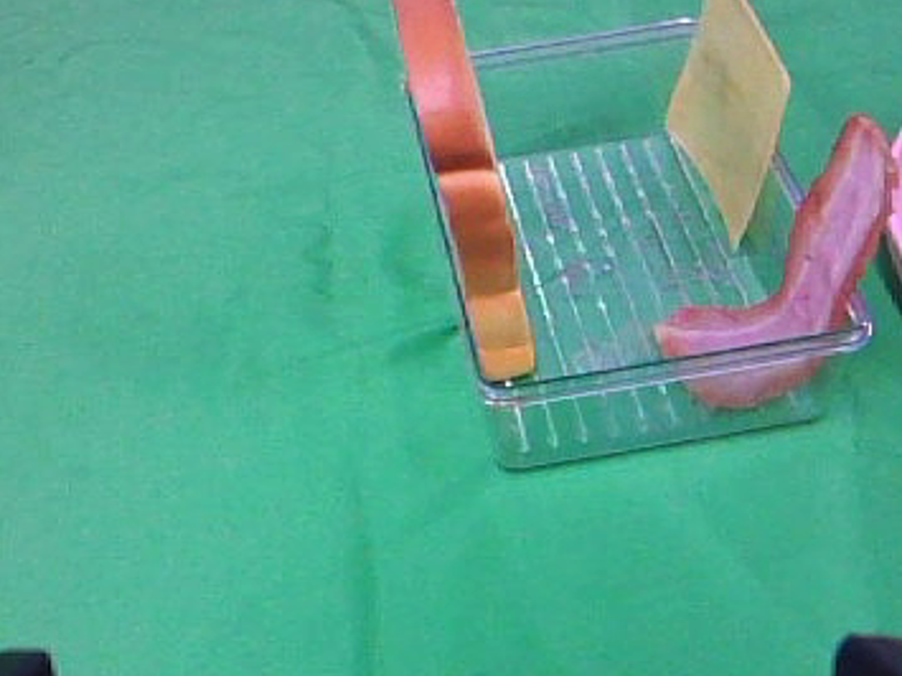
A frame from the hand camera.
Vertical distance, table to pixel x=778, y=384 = 1.7 centimeters
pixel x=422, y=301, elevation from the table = 0.0 centimeters
